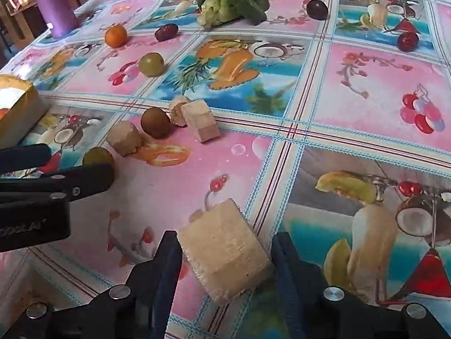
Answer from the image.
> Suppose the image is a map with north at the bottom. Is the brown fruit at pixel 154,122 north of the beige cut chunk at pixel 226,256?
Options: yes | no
no
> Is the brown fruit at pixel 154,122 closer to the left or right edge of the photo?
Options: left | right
left
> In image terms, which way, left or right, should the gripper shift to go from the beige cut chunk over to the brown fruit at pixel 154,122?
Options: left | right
left
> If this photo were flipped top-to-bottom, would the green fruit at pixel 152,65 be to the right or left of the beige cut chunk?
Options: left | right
left
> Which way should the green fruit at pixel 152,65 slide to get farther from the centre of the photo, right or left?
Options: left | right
left
